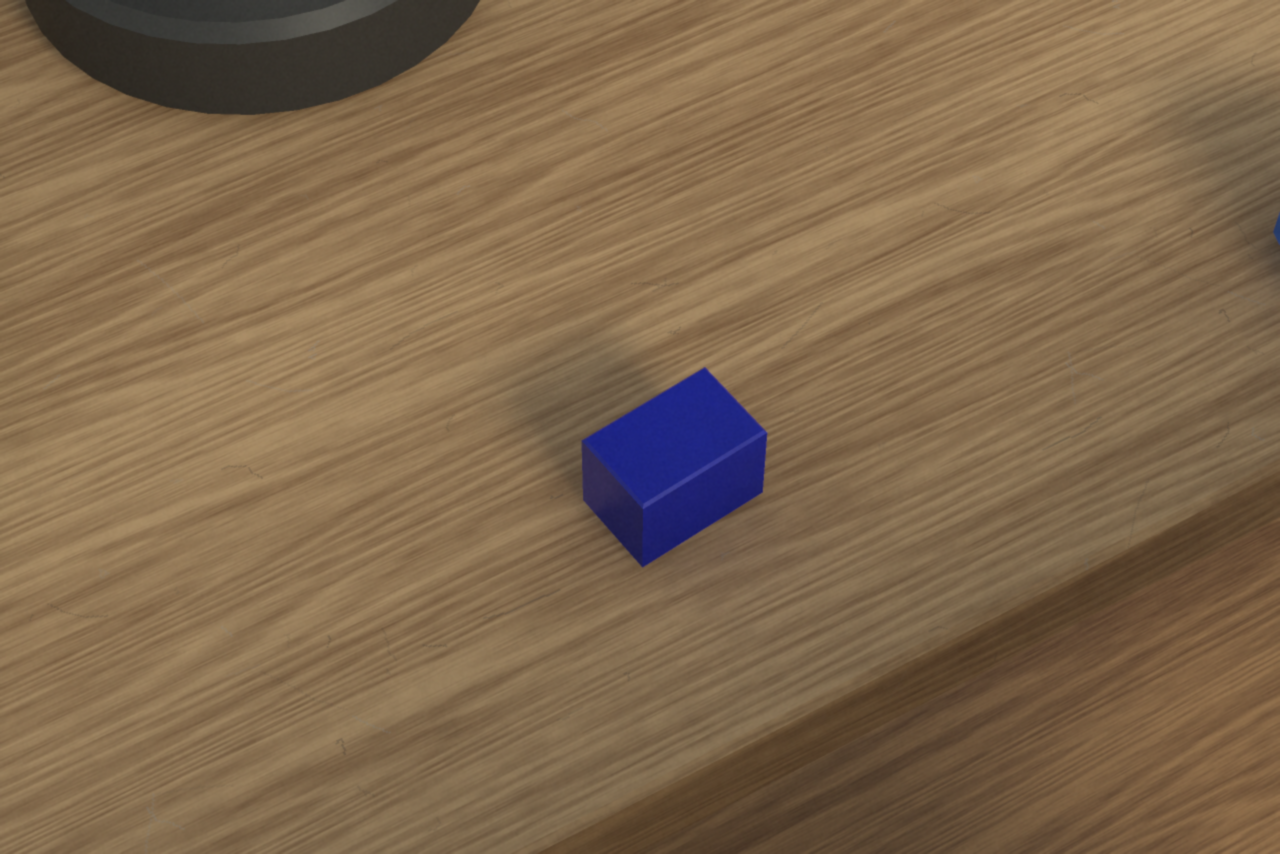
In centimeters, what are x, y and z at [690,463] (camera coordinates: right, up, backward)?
(1.2, -0.9, -57.9)

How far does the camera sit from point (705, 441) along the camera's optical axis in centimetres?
58.3

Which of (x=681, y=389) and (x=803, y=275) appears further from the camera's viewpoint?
(x=803, y=275)

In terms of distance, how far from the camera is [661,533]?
23.09 inches

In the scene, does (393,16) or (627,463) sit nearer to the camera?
(627,463)

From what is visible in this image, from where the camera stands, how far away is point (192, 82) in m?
0.664

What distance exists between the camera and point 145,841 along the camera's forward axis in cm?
55.1

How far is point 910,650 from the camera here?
0.581 m

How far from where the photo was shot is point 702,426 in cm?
58.5

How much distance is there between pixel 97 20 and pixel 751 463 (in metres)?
0.217

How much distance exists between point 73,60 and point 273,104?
2.34 inches

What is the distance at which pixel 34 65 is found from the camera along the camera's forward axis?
27.14 inches

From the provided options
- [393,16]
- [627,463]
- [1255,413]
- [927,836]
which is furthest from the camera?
[927,836]

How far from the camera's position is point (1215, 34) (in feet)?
2.290

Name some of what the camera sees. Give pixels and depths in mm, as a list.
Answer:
- block (673,466): 578 mm

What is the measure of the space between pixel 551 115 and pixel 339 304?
0.279 ft

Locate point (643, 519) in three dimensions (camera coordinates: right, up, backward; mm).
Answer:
(1, -21, -576)
